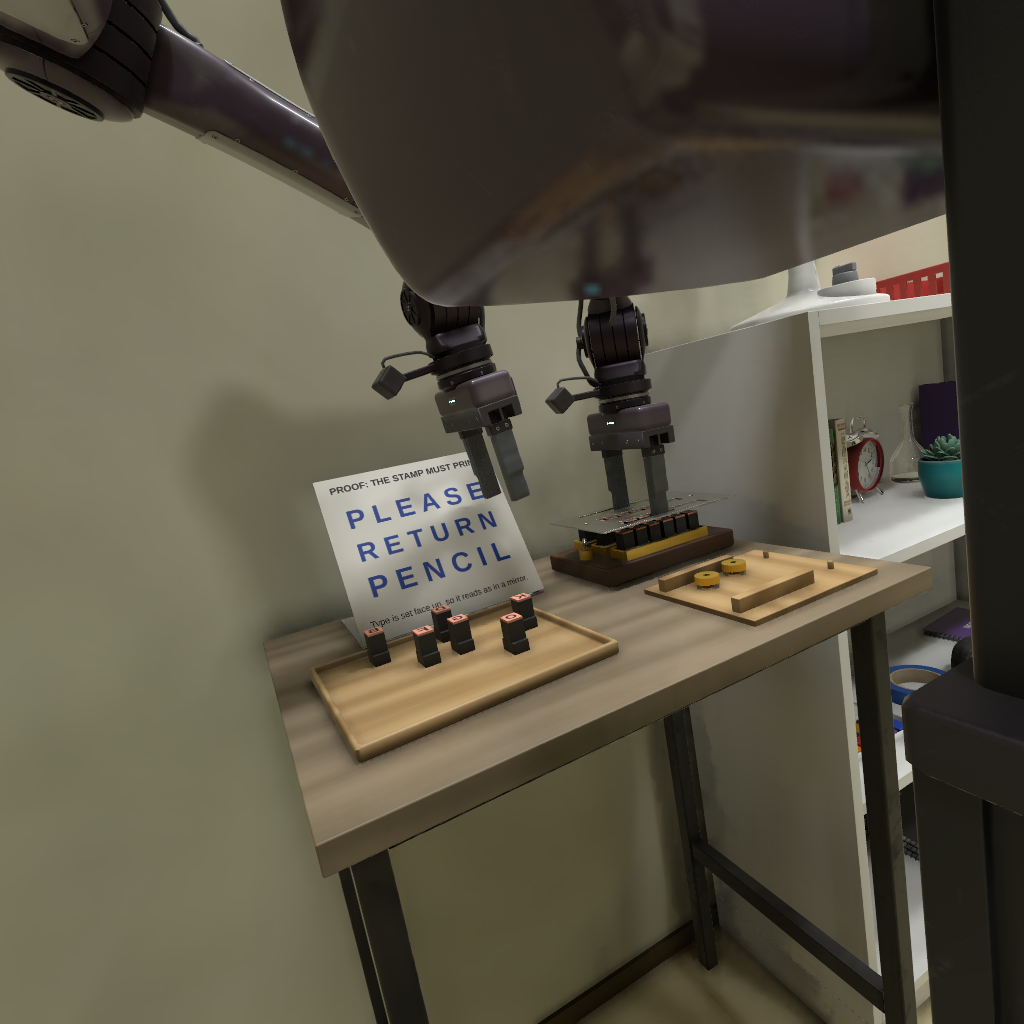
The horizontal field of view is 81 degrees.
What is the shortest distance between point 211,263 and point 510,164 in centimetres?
66.3

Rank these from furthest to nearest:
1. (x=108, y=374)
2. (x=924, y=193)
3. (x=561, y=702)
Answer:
(x=108, y=374) > (x=561, y=702) > (x=924, y=193)

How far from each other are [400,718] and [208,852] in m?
0.47

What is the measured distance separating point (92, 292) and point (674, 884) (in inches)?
49.10

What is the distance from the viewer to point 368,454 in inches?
30.70

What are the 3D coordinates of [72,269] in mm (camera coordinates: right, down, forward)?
(-464, -256, 630)

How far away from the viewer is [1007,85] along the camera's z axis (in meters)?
0.10

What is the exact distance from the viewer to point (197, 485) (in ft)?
2.28

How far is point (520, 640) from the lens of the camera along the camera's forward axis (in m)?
0.54

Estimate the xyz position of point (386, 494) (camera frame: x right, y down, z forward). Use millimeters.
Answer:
(-149, -21, 709)

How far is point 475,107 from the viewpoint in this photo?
0.491 ft

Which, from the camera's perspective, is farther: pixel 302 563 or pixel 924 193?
pixel 302 563

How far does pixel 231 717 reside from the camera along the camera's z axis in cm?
72.8

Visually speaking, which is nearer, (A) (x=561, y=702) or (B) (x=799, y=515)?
(A) (x=561, y=702)

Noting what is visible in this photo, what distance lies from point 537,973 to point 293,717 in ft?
2.48

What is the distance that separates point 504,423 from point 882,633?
1.459 feet

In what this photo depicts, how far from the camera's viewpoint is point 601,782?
0.98 metres

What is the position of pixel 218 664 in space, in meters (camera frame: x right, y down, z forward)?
(-0.353, 0.183, 0.718)

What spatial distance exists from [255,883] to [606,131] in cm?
90.2

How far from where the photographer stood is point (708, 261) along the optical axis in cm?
26.4

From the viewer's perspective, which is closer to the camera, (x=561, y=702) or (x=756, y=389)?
(x=561, y=702)

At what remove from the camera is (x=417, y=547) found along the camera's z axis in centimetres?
69.1

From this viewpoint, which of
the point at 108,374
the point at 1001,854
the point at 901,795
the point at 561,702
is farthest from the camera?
the point at 901,795
